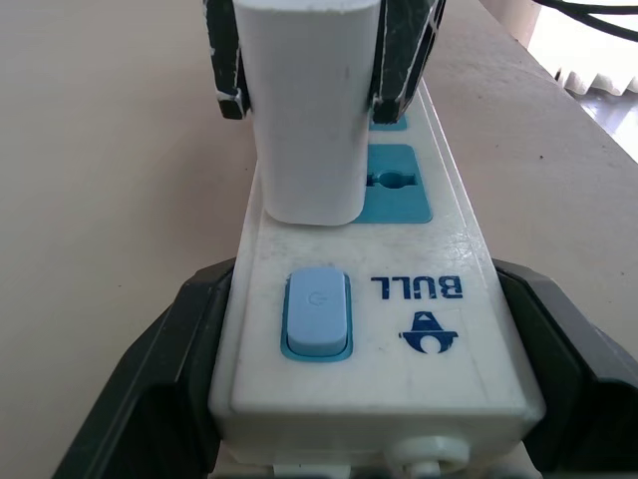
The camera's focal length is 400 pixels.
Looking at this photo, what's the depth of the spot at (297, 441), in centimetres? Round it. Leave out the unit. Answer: 7
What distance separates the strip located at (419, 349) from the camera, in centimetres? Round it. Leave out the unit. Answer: 7
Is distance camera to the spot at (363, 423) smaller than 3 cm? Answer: No
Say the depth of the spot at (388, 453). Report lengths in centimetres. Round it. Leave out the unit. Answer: 7
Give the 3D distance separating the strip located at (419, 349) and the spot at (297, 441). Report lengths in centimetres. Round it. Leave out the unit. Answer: 3
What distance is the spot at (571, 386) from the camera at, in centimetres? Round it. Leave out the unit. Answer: 6
